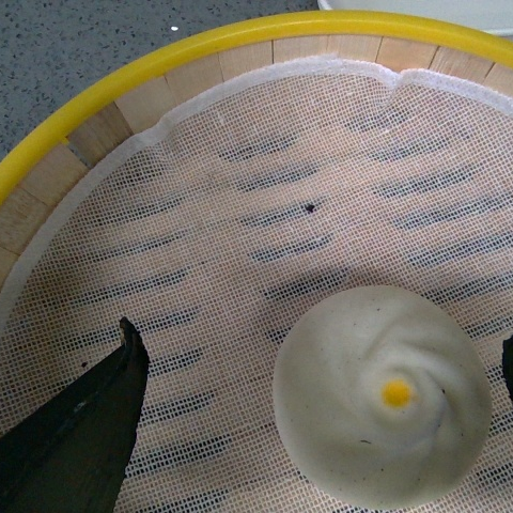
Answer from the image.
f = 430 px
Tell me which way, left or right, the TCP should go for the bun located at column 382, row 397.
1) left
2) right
2)
